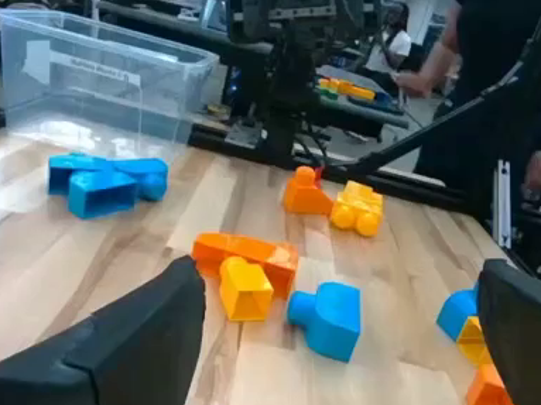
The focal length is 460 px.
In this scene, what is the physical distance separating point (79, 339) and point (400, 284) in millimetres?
451

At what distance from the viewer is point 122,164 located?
530mm

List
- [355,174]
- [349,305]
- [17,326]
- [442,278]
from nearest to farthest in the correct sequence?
[17,326]
[349,305]
[442,278]
[355,174]

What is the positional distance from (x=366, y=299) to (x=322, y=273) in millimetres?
54

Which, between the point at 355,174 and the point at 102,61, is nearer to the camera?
the point at 102,61

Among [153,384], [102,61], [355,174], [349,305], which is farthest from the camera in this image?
[355,174]

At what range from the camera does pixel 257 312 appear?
374 millimetres

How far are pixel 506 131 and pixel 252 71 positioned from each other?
0.585 metres

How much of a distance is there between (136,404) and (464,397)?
34.3 cm

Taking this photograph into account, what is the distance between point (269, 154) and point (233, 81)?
0.372m

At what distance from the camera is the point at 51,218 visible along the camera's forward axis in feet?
1.464

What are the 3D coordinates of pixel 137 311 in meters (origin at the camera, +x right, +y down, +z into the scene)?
(-0.022, 0.018, 0.078)

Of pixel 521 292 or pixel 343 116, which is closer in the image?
pixel 521 292

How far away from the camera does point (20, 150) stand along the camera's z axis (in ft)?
1.863

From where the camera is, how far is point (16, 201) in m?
0.458

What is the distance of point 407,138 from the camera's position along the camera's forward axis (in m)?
0.764

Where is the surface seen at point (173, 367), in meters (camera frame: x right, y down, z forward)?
(-0.018, 0.030, 0.086)

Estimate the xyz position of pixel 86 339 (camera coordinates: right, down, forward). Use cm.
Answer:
(-2.7, 2.0, 6.8)

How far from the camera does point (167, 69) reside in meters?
0.550

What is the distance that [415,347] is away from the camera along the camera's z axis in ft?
1.274

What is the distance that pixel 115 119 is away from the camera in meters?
0.598

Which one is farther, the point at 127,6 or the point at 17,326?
the point at 127,6

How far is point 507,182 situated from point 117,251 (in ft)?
1.966
